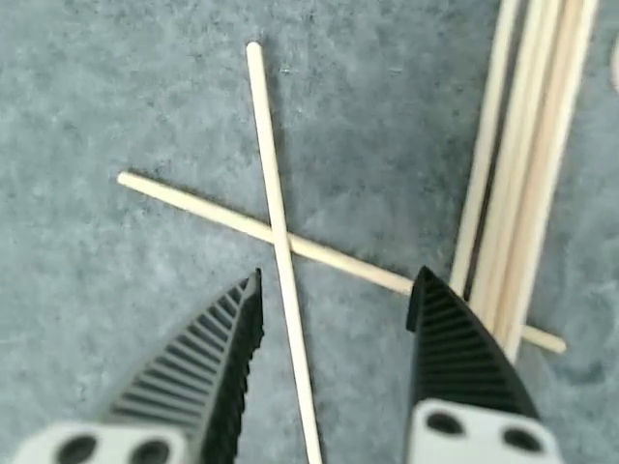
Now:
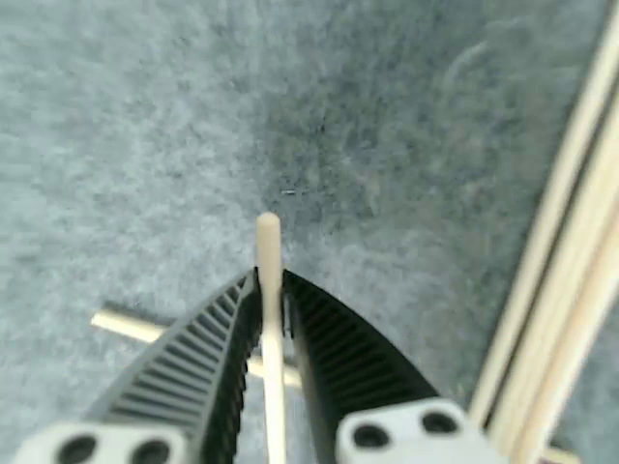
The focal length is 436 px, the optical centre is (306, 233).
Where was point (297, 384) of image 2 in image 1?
[292, 247]
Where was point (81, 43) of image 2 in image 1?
out of view
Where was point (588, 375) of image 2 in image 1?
[556, 242]
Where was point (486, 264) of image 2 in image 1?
[450, 129]
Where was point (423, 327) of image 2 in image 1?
[401, 190]
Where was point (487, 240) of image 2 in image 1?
[449, 107]
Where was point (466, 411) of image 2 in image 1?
[447, 280]
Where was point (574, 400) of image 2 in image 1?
[547, 270]
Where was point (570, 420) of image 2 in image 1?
[547, 292]
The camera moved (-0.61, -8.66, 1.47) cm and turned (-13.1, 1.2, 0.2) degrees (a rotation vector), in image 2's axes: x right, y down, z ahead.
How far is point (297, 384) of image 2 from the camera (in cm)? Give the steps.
In image 1: (292, 247)
Lens distortion: small
Without the rotation = (292, 247) rotated by (13.1, -1.2, -0.2) degrees = (282, 146)
Parallax in y = 146 − 384 = -238 px
Pixels from centre = 146 − 233 = -87 px
Depth = (focal length × move down − pixels from centre × move ahead) ÷ parallax = (436 × (-8.66) − (-87) × 1.47) ÷ (-238) = (-3775.76 − (-127.89)) ÷ (-238) = -3647.87 ÷ (-238) = 15.3 cm
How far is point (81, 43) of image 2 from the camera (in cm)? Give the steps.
In image 1: out of view, so can't triangulate
Estimated depth ≈ 11.6 cm
